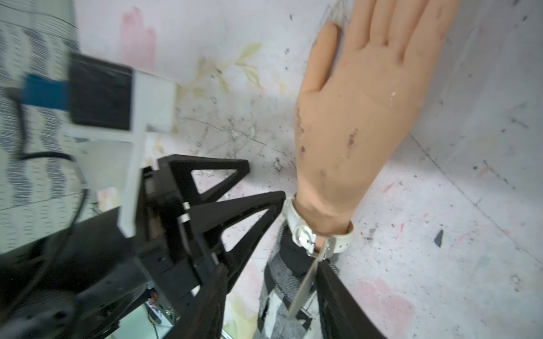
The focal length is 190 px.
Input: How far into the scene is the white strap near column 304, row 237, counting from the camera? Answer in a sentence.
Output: In camera coordinates, the white strap near column 304, row 237 has a depth of 13.8 cm.
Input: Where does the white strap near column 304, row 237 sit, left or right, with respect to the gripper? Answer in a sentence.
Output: Relative to my fingers, the white strap near column 304, row 237 is on my right.
